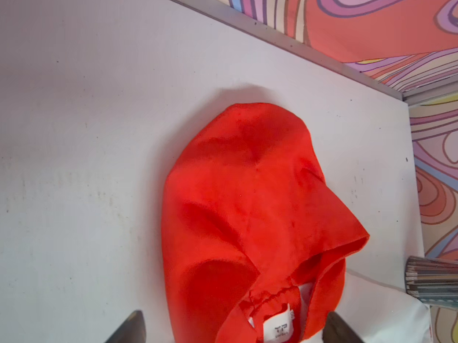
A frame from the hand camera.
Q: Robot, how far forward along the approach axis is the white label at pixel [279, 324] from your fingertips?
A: ~10.3 cm
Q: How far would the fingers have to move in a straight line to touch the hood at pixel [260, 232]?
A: ~13.2 cm
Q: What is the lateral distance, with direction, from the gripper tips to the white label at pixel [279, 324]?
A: 5.1 cm right
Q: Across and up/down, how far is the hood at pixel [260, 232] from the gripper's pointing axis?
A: 2.8 cm right and 4.9 cm down
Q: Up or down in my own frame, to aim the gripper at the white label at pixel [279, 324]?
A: down
